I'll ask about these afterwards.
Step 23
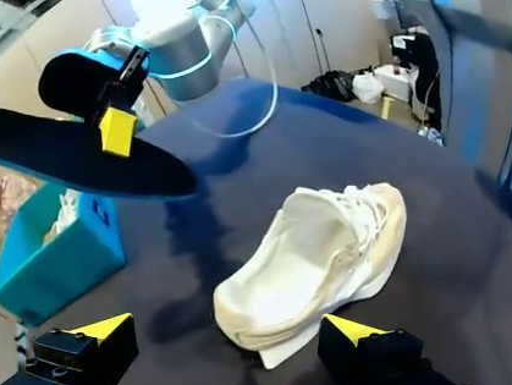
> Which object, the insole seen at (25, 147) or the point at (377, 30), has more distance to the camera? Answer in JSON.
{"estimate": "point at (377, 30)"}
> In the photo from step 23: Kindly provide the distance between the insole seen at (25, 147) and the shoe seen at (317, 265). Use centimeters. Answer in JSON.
{"estimate_cm": 31.3}
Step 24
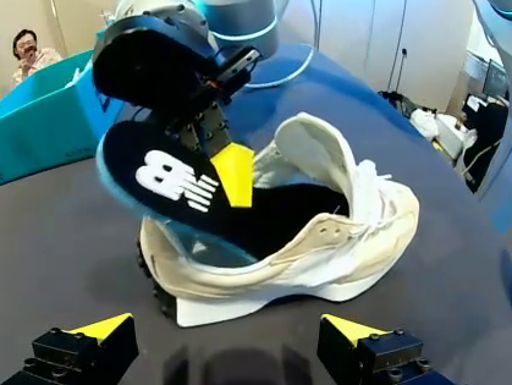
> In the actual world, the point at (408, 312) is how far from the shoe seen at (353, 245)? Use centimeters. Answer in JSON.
{"estimate_cm": 11.9}
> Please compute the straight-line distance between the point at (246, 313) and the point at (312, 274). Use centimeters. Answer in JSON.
{"estimate_cm": 7.1}
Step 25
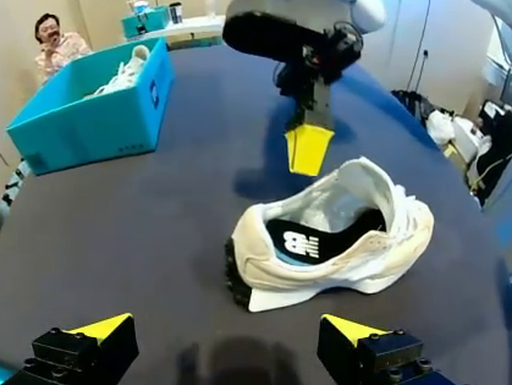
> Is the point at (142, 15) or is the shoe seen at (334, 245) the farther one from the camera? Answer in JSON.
{"estimate": "point at (142, 15)"}
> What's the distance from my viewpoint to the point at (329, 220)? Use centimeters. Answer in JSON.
{"estimate_cm": 30.5}
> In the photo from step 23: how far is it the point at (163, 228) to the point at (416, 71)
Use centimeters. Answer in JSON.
{"estimate_cm": 244.4}
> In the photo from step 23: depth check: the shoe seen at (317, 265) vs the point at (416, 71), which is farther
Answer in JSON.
{"estimate": "point at (416, 71)"}
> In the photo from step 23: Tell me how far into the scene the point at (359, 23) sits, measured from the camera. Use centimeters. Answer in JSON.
{"estimate_cm": 216.3}
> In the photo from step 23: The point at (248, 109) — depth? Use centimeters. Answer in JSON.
{"estimate_cm": 77.3}
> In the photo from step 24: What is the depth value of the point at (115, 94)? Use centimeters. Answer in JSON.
{"estimate_cm": 16.4}
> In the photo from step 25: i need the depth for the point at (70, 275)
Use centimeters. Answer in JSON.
{"estimate_cm": 28.2}
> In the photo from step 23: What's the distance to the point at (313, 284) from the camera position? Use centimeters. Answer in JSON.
{"estimate_cm": 27.7}
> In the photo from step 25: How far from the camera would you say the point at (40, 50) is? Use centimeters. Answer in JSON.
{"estimate_cm": 116.6}
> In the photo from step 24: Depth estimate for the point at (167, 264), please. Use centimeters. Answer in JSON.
{"estimate_cm": 15.8}
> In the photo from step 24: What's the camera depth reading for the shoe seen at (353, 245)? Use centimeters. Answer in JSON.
{"estimate_cm": 19.5}
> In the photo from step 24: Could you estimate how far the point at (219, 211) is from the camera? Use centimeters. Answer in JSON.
{"estimate_cm": 14.4}
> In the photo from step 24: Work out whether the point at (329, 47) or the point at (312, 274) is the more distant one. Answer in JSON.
{"estimate": "point at (329, 47)"}
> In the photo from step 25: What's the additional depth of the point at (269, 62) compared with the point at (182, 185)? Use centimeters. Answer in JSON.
{"estimate_cm": 36.2}
